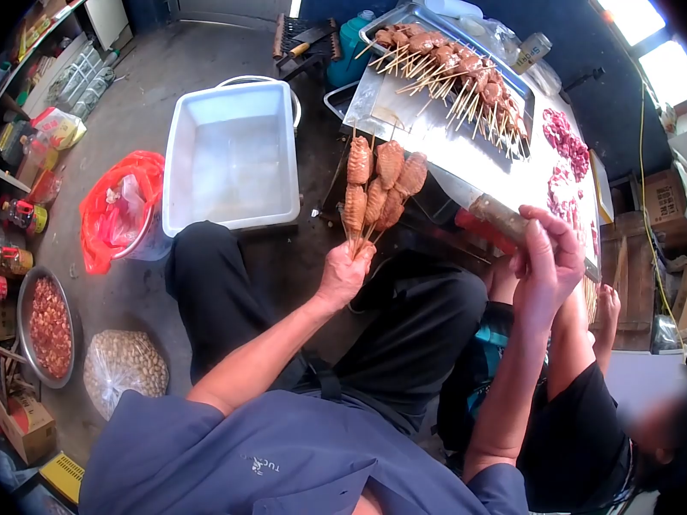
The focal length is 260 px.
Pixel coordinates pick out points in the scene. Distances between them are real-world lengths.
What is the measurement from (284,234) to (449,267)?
525 mm

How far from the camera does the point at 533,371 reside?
0.219m

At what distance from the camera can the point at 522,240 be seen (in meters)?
0.221

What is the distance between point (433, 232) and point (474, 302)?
1.759 feet

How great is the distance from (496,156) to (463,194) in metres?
0.221

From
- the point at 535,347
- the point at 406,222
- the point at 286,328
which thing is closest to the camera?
the point at 535,347

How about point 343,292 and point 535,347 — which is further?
point 343,292

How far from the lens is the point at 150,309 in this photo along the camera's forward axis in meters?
0.665

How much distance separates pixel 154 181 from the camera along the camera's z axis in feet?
1.696

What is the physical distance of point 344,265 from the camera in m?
0.390

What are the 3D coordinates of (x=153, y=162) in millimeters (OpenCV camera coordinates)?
(-509, -260, 538)

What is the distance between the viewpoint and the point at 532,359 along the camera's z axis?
0.216m

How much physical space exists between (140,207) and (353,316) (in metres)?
0.693

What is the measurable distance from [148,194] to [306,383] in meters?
0.556

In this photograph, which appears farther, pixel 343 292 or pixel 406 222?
pixel 406 222

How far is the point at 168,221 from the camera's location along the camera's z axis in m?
0.427

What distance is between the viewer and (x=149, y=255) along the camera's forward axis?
0.604m

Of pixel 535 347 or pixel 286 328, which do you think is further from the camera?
pixel 286 328

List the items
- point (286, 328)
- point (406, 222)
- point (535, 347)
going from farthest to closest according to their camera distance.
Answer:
point (406, 222)
point (286, 328)
point (535, 347)

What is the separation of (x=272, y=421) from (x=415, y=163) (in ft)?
1.304

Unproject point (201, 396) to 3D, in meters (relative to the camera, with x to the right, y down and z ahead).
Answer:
(-0.174, 0.170, 0.257)

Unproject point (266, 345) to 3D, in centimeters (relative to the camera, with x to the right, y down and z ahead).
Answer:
(-10.4, 11.8, 33.0)

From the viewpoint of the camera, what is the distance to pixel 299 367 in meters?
0.431
